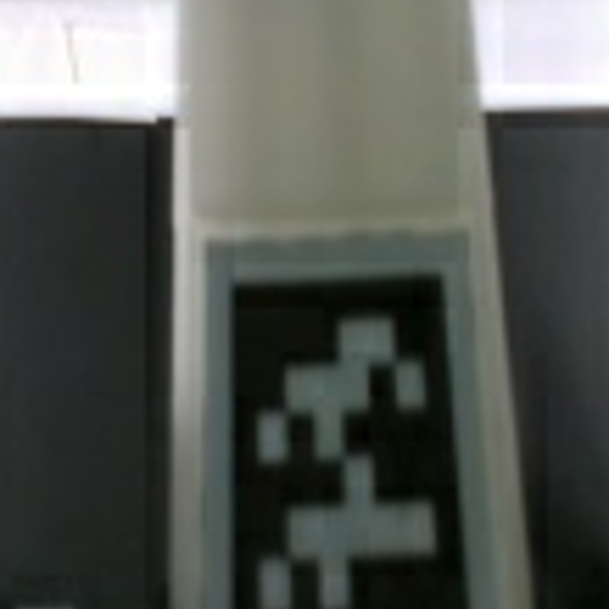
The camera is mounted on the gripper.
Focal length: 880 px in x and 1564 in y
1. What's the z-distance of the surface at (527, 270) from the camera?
Approx. 10.4 inches.
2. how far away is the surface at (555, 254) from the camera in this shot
Approx. 10.3 inches.
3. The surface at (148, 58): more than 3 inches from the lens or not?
Yes.
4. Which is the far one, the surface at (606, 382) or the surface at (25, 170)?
The surface at (606, 382).
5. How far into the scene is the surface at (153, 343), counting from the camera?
Approx. 11.1 inches.
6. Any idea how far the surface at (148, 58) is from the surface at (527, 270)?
Approx. 5.4 inches.
